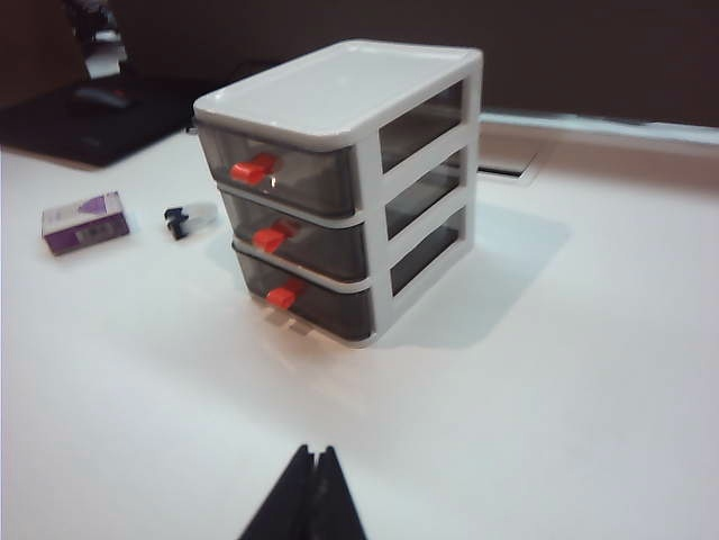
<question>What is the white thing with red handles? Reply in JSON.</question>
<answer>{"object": "small drawer unit"}</answer>
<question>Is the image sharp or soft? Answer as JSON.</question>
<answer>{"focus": "somewhat soft"}</answer>
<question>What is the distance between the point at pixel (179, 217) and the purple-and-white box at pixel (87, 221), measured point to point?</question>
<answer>8.7 cm.</answer>
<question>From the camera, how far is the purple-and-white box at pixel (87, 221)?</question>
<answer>50.2 cm.</answer>
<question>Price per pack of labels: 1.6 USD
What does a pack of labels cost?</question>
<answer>1.6 USD</answer>
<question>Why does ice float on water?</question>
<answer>Ice floats because it is less dense than liquid water.</answer>
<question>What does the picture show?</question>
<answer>A small white unit with three dark see-through drawers stands on a white table, with a little box and a few other items nearby and the tip of a gripper at the bottom edge.</answer>
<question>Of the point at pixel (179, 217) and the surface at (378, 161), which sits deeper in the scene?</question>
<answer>The point at pixel (179, 217).</answer>
